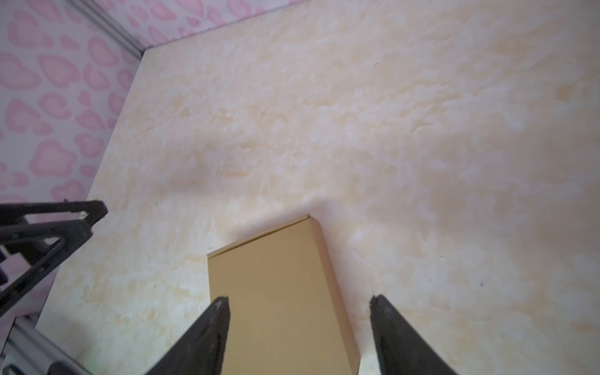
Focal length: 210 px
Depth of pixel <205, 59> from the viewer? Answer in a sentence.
Pixel <205, 59> sits about 500 millimetres away.
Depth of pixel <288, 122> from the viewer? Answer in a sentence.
Pixel <288, 122> sits about 358 millimetres away.
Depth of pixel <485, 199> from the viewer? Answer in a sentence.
Pixel <485, 199> sits about 229 millimetres away.
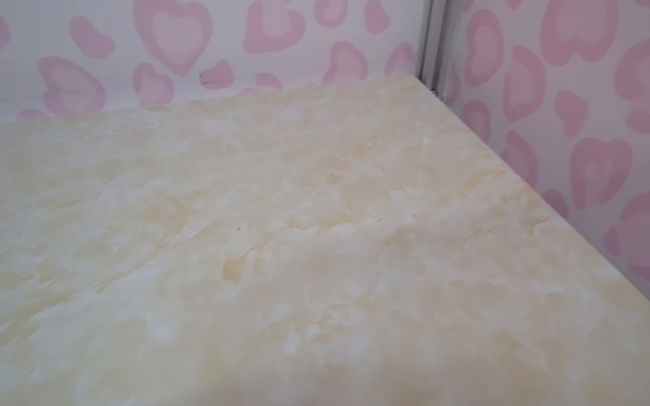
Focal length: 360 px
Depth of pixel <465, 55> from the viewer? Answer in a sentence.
Pixel <465, 55> sits about 442 millimetres away.
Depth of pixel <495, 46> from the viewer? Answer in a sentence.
Pixel <495, 46> sits about 395 millimetres away.
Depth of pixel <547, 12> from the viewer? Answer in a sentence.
Pixel <547, 12> sits about 329 millimetres away.
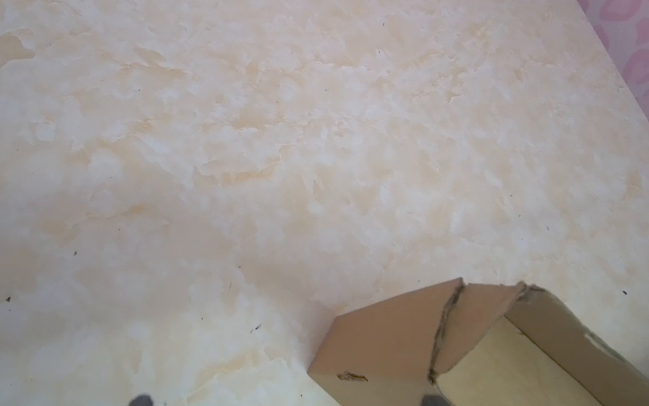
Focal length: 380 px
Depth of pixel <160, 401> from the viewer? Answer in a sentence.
Pixel <160, 401> sits about 251 millimetres away.
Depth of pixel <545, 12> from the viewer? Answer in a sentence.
Pixel <545, 12> sits about 659 millimetres away.
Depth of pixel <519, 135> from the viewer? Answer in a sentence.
Pixel <519, 135> sits about 511 millimetres away.
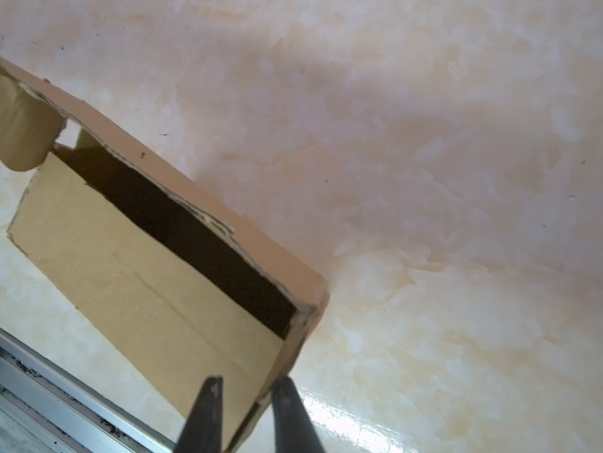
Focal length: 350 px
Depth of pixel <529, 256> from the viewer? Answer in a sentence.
Pixel <529, 256> sits about 272 millimetres away.
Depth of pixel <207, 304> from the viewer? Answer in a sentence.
Pixel <207, 304> sits about 140 millimetres away.
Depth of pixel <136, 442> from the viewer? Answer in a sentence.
Pixel <136, 442> sits about 302 millimetres away.
